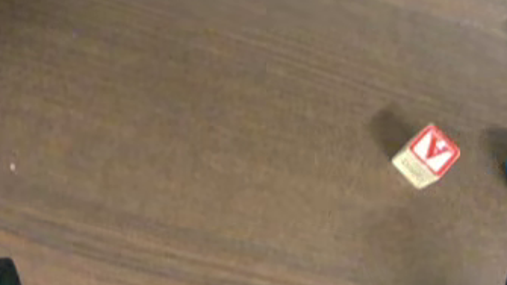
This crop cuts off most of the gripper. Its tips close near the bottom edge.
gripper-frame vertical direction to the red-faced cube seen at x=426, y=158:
down
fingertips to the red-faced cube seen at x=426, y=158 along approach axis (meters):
0.228
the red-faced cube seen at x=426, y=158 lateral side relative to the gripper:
right
